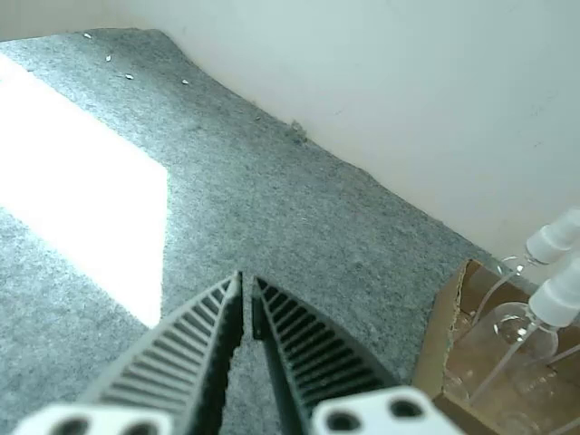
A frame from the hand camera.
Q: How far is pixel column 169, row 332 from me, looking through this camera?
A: Looks like 9.8 cm.
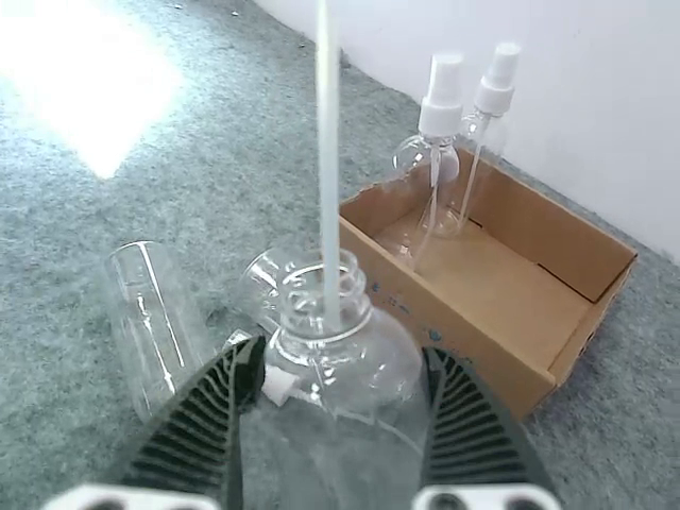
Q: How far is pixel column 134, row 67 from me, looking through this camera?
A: Looks like 47.2 cm.
